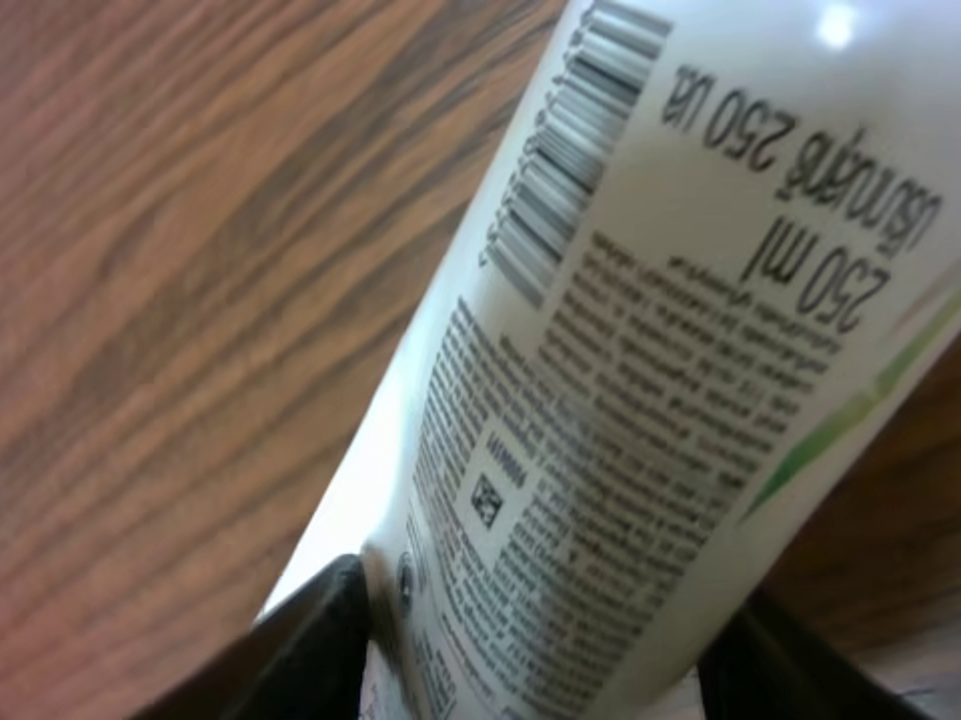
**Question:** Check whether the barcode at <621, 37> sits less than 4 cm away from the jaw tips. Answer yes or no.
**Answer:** no

